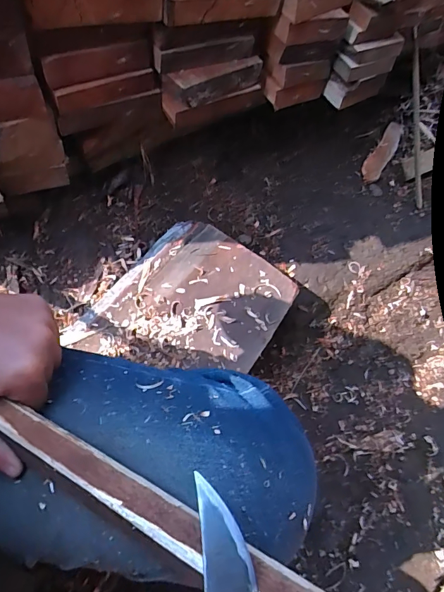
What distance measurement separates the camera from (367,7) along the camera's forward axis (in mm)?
717

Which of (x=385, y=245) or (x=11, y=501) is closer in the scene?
(x=11, y=501)

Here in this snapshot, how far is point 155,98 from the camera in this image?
0.771 m

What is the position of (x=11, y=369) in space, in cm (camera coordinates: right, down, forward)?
(-12.5, 4.3, 23.9)

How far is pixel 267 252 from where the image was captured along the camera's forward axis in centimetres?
96.9

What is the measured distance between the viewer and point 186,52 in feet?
2.304

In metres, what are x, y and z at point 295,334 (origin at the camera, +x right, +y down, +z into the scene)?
(0.170, 0.089, 0.938)

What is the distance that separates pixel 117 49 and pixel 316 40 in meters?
0.362

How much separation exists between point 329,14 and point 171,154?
0.429 m

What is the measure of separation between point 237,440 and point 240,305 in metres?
0.554

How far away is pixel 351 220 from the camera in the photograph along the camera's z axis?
3.408 ft

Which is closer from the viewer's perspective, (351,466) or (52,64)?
(52,64)

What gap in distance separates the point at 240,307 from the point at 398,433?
0.454 metres

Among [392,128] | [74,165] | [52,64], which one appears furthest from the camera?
[392,128]

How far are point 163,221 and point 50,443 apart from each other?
765mm

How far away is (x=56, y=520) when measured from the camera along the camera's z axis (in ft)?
0.787

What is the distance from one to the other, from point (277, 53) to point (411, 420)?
81.0cm

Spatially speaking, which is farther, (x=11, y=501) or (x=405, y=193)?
(x=405, y=193)

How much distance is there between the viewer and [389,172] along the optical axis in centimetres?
112.3

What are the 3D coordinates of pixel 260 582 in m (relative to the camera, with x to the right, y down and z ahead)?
(0.017, 0.126, 0.176)

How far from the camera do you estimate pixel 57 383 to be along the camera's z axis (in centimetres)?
28.5

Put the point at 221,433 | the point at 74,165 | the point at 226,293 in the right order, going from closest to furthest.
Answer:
the point at 221,433, the point at 226,293, the point at 74,165

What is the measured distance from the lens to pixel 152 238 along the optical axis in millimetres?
917
